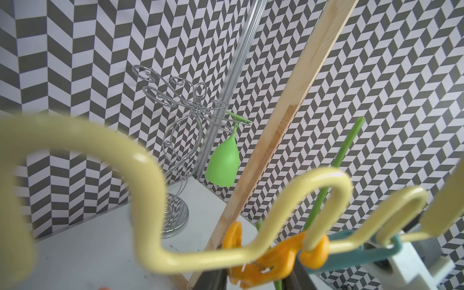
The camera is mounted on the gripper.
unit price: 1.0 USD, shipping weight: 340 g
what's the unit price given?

1.0 USD

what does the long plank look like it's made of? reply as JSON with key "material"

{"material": "wood"}

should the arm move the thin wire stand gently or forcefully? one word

Gently

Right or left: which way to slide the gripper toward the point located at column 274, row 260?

right

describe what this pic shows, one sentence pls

A wrist-camera view with a wavy yellow bar and an orange clip-like part up close, and behind them a wire stand, a hanging green object and a plank against a black-and-white geometric patterned backdrop.

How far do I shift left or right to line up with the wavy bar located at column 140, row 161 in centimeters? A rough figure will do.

left: 2

